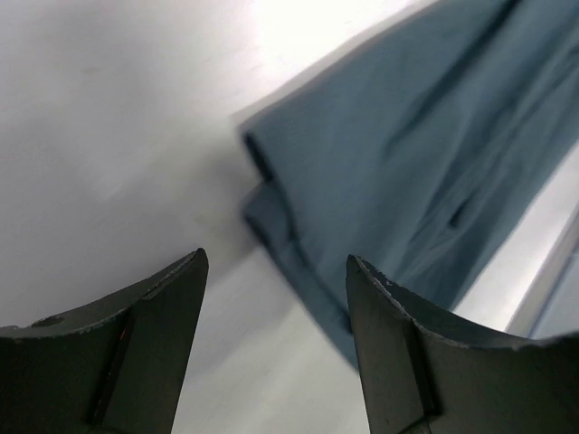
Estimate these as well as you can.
spatial distance the surface at <555, 90> to the surface at <436, 404> - 342 mm
the surface at <440, 243> distance to camera - 232 mm
the surface at <436, 404> z distance from camera - 62 mm
Euclidean distance the surface at <397, 266> to the surface at <79, 14> - 189 mm
depth to the surface at <397, 266> - 211 mm
the surface at <555, 90> depth estimate - 299 mm
